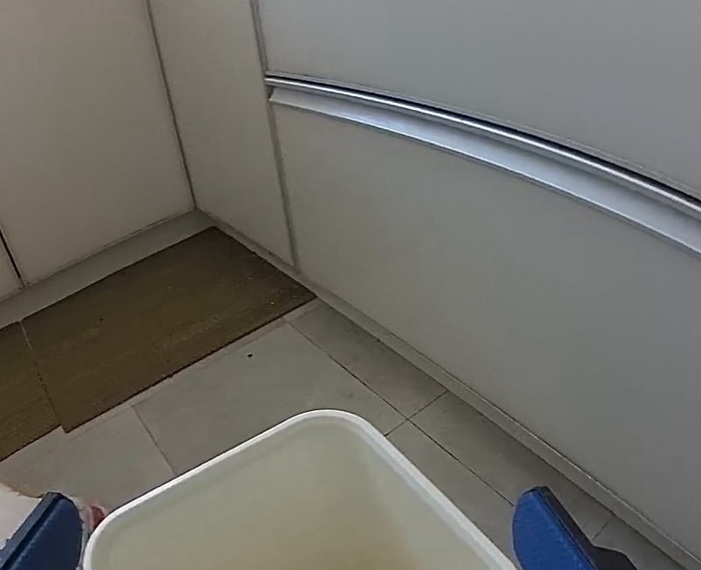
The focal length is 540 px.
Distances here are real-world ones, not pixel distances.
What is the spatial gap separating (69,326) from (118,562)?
77.4 cm

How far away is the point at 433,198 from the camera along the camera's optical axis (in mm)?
558

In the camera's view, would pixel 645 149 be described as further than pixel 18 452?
No

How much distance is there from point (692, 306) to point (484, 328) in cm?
25.3

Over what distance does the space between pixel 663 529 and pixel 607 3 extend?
48.5 centimetres

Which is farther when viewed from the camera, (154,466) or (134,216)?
(134,216)

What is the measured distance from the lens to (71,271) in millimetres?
1027

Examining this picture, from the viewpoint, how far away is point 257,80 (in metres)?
0.726

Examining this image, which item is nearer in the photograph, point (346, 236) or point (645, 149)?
point (645, 149)

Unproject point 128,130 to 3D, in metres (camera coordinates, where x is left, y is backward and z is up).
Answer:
(0.432, -0.978, 0.318)

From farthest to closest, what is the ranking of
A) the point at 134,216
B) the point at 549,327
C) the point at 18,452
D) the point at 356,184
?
the point at 134,216 → the point at 18,452 → the point at 356,184 → the point at 549,327

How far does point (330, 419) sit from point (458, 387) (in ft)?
1.051

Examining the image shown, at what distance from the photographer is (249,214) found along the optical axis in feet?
3.111

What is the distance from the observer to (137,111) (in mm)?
972

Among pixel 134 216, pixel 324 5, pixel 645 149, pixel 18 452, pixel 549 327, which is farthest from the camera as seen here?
pixel 134 216

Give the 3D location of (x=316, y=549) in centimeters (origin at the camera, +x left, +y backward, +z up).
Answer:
(2.8, -45.0, -24.1)

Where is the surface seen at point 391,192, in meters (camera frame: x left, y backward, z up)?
(-0.047, -0.610, 0.106)

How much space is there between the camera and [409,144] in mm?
548

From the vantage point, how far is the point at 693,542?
1.361 ft

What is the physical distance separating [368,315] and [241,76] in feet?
1.313

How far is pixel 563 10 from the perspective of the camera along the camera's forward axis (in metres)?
0.346

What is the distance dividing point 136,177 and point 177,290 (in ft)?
0.828

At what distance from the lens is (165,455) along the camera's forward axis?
70.1cm
